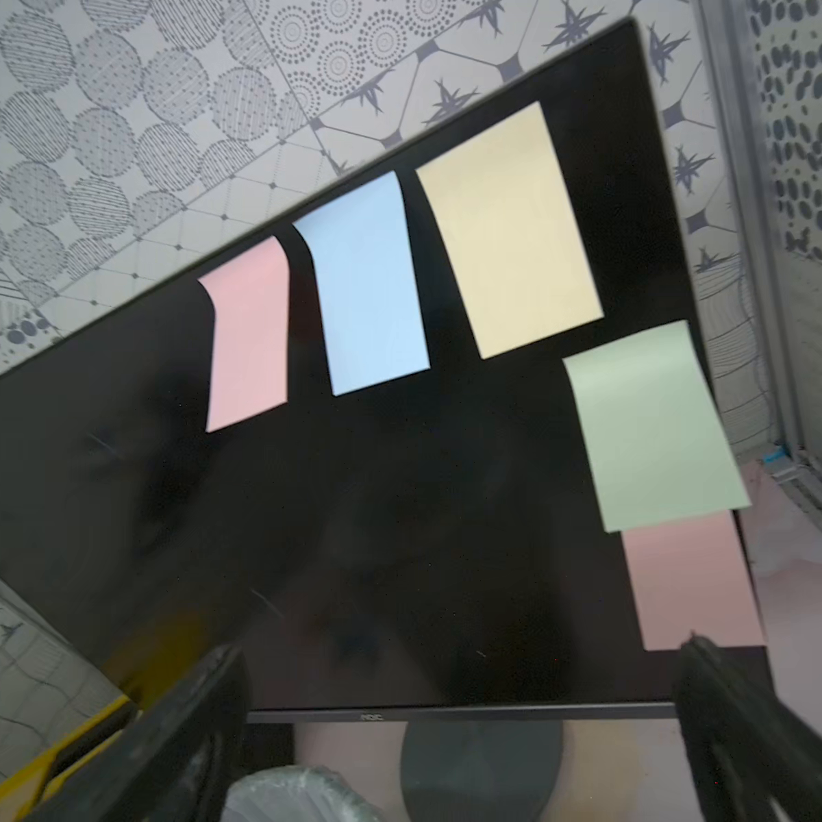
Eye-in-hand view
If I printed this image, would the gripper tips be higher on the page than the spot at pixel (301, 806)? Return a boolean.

true

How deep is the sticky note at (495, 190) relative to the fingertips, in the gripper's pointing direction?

13.1 centimetres

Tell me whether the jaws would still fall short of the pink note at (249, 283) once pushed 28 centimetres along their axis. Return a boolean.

false

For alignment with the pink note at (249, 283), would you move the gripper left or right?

left

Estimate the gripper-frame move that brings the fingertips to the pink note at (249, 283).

10.1 centimetres to the left, 3.6 centimetres up, 15.9 centimetres forward

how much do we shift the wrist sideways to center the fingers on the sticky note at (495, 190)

1.4 centimetres to the right

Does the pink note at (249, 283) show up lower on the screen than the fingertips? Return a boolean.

false

